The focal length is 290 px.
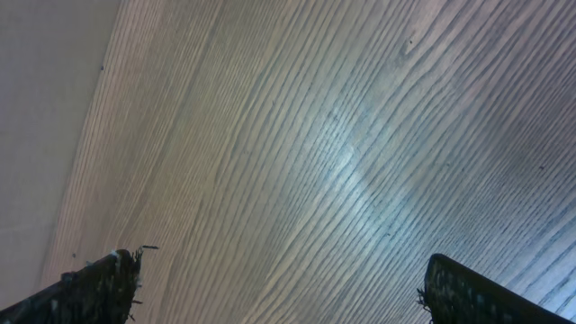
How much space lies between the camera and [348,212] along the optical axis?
283 millimetres

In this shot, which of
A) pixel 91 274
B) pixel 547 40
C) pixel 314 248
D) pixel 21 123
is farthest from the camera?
pixel 21 123

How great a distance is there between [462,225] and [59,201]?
59.4cm

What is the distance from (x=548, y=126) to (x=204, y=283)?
380mm

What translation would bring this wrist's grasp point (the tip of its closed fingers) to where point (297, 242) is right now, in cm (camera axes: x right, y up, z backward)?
(1.3, -5.2, -21.4)

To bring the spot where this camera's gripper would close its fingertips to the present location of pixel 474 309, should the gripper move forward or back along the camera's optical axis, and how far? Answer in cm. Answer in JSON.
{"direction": "back", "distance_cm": 2.4}

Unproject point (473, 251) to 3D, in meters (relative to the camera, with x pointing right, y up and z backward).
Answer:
(0.156, -0.075, -0.240)

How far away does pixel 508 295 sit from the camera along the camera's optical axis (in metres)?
0.065

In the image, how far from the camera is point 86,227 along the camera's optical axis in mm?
470

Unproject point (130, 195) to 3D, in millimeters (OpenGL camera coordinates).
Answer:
(-223, -51, -419)

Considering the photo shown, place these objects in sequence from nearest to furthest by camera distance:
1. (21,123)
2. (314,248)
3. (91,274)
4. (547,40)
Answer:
(91,274), (547,40), (314,248), (21,123)

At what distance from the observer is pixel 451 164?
0.798ft

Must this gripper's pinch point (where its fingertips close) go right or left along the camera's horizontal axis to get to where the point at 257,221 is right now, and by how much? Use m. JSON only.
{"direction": "left", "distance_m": 0.031}

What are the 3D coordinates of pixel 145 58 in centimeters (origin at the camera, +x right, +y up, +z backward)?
(-18.8, 13.8, -39.1)

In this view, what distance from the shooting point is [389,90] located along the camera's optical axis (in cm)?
26.1

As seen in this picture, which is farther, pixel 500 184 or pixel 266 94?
pixel 266 94

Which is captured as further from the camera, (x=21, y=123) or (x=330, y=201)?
(x=21, y=123)

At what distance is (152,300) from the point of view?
0.413 metres

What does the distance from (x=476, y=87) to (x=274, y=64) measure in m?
0.187

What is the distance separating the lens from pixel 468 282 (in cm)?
7.3

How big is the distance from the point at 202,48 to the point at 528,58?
31.7cm

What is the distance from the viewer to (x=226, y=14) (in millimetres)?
331

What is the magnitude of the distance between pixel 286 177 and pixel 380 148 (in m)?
0.100

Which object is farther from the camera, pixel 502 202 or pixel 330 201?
pixel 330 201

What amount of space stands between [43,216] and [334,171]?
50.9 centimetres

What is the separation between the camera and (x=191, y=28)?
354 millimetres

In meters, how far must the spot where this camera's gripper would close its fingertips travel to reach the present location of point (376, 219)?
0.198
